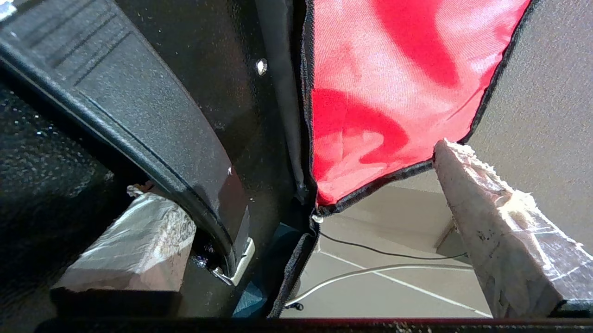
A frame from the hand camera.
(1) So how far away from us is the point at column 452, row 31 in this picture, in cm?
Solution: About 20.2 centimetres
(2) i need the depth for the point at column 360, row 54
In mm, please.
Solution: About 204 millimetres
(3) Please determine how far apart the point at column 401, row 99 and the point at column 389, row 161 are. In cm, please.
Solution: About 6.0 centimetres
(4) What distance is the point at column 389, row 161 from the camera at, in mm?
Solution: About 271 millimetres
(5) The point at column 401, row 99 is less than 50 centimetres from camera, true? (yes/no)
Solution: Yes
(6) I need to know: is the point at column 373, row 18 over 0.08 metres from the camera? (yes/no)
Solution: Yes
